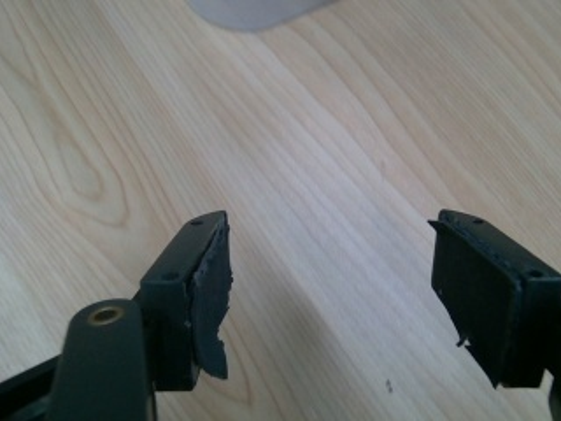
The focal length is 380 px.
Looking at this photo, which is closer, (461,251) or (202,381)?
(461,251)

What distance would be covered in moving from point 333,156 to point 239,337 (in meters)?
0.084

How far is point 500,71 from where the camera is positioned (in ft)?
0.665

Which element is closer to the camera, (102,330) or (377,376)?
(102,330)

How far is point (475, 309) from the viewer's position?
78 millimetres

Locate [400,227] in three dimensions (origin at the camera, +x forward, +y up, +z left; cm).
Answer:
(16.0, -0.7, -5.1)

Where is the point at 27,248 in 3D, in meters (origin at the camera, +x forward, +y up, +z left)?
(0.133, -0.013, 0.086)

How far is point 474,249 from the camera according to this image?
78mm

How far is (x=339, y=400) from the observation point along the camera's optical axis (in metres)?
0.134

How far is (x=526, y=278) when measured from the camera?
0.213ft

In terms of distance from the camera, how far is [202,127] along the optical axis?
159 mm

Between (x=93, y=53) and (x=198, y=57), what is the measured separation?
42 millimetres

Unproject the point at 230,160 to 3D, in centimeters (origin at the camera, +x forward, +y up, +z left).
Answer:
(15.7, 2.0, 2.0)

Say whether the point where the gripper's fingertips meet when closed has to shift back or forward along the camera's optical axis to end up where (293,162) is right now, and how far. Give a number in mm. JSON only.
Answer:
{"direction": "forward", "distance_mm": 50}

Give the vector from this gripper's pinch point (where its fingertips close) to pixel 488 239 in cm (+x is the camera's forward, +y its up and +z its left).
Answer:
(-3.2, 0.0, -3.0)

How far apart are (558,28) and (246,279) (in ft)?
0.801

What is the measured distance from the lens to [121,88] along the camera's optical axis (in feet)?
0.520

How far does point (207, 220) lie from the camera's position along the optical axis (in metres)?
0.096

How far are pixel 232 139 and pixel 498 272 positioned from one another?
116mm

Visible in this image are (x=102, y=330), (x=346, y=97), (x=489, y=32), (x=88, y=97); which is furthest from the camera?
(x=489, y=32)

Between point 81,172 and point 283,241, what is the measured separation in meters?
0.079

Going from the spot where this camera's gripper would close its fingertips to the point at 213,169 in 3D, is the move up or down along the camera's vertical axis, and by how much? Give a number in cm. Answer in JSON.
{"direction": "up", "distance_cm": 2.3}

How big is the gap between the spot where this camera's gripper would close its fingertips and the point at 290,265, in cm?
3.9

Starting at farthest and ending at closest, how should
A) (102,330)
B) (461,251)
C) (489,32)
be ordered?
1. (489,32)
2. (461,251)
3. (102,330)

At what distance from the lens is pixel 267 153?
0.526 feet

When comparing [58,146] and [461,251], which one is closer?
[461,251]

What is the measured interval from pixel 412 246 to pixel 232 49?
119mm
